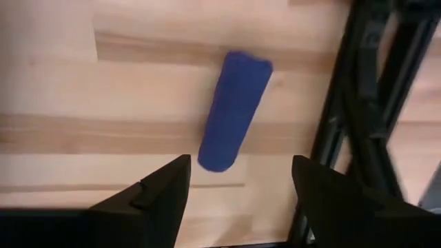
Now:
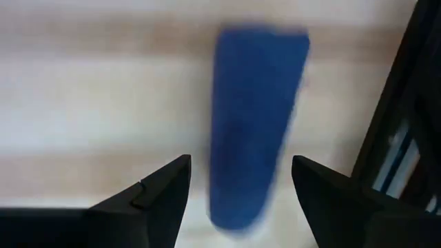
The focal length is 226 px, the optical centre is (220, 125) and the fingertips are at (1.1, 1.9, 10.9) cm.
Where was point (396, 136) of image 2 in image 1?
[334, 118]
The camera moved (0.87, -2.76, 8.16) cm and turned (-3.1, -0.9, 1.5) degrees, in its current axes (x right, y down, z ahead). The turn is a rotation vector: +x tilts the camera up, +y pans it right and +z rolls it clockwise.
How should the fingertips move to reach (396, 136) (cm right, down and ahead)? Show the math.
Same point in image 1: (334, 118)
Lens distortion: small
Without the rotation = (334, 118) rotated by (3.1, 0.9, -1.5) degrees = (339, 103)
Shift in x = 339 - 396 = -57 px
Pixels from centre = 339 - 220 = 119 px
Depth = (focal length × move right - pixels from centre × move ahead) / shift = (226 × 0.87 - 119 × 8.16) / (-57) = (196.62 - 971.04) / (-57) = -774.42 / (-57) = 13.6 cm
Right of the camera = (x - centre x) × depth / focal length = (396 - 220) × 13.6 / 226 = 10.6 cm
Down from the camera = (y - centre y) × depth / focal length = (136 - 125) × 13.6 / 226 = 0.7 cm
From the fingertips = (right, down, depth) - fingertips = (10.6, 0.7, 13.6) - (1.1, 1.9, 10.9) = (9.5, -1.2, 2.7) cm
Between the fingers? no
